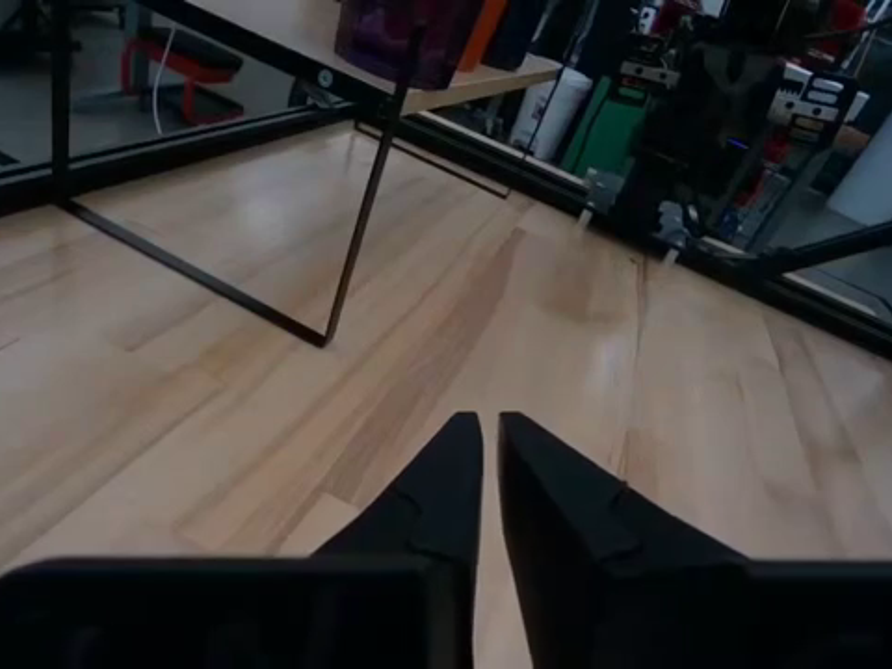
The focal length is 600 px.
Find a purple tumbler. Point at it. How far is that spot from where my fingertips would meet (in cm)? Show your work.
Where the fingertips would meet: at (496, 445), depth ≈ 11.0 cm
Purple tumbler: at (365, 45), depth ≈ 28.9 cm
Forward = object depth − fingertip depth = 28.9 − 11.0 = 17.9 cm
Right of the fingertips ≈ -4.7 cm
Down from the fingertips ≈ -16.1 cm
Straight-line distance = √(forward² + right² + down²) = √(17.9² + (-4.7)² + (-16.1)²) = 24.5 cm
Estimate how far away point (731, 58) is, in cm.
48.3
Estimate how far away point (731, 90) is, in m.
0.470
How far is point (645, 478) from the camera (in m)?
0.351
